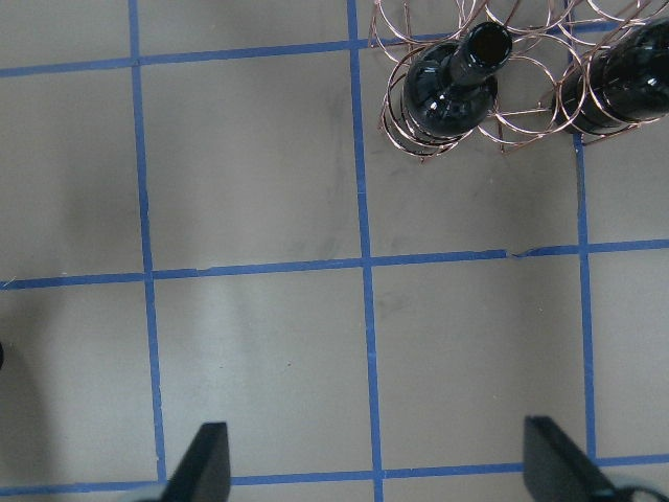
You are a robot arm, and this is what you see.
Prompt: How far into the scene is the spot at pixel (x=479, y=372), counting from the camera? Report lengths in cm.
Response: The camera is 53.7 cm from the spot at pixel (x=479, y=372).

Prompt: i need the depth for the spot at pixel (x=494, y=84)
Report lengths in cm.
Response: About 36.8 cm.

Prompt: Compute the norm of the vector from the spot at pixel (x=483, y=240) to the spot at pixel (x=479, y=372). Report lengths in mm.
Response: Just about 148 mm.

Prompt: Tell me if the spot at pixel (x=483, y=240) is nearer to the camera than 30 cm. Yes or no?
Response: no

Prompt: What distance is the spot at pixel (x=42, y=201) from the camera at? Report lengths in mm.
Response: Its depth is about 542 mm.

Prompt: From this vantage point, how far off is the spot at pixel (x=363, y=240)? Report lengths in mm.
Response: Approximately 535 mm.

